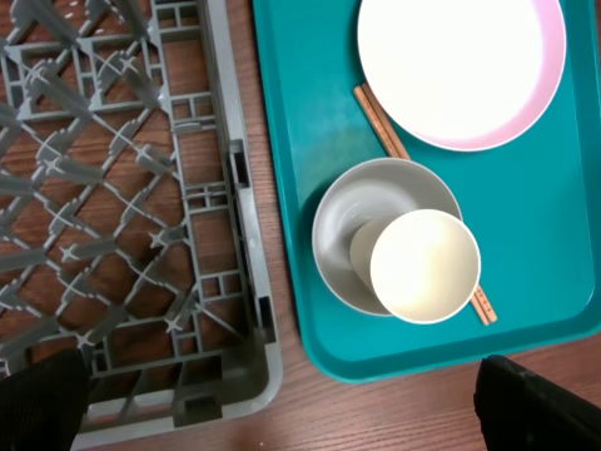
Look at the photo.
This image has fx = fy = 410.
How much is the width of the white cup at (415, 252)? About 80mm
